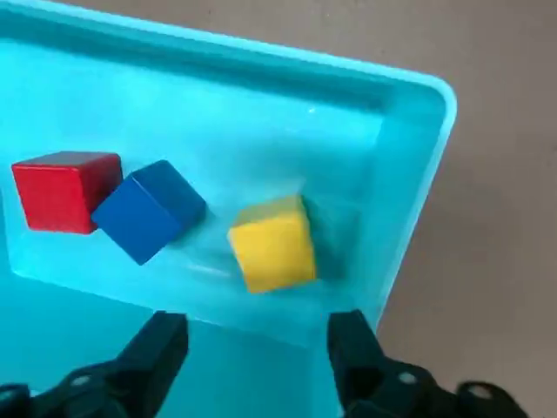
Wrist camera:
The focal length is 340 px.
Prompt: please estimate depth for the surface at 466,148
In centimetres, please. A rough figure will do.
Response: 23 centimetres or so.

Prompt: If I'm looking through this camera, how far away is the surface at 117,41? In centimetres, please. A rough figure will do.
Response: It's roughly 21 centimetres from the lens.

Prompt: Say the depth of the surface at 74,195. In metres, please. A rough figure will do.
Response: The depth is 0.22 metres.

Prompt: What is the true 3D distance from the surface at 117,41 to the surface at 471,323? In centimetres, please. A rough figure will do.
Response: Looks like 34 centimetres.

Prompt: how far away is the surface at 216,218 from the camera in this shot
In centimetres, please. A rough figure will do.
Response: Looks like 27 centimetres.

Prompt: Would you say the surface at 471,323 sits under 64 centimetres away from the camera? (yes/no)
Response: Yes.

